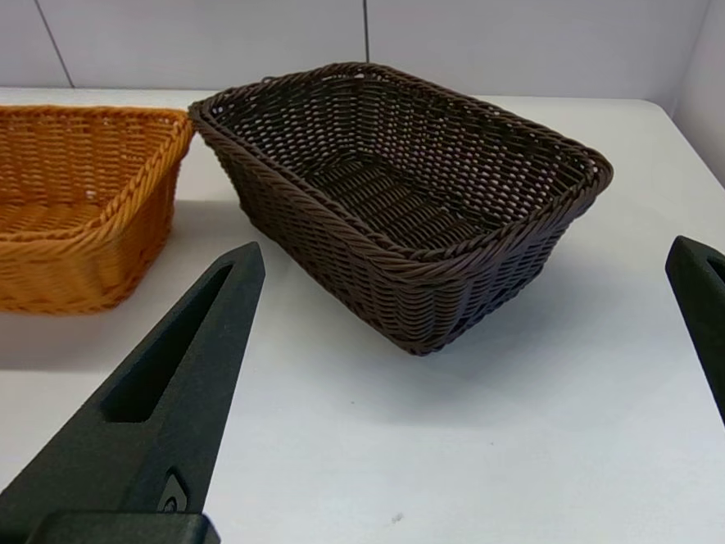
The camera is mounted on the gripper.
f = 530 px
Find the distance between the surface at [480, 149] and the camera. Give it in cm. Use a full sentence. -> Measured from the camera, the surface at [480, 149] is 42.8 centimetres away.
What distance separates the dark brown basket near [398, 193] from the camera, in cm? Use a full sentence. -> The dark brown basket near [398, 193] lies at roughly 48.8 centimetres from the camera.
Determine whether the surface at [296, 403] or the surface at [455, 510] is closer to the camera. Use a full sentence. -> Checking the surface at [296, 403] against the surface at [455, 510], the one with less depth is the surface at [455, 510].
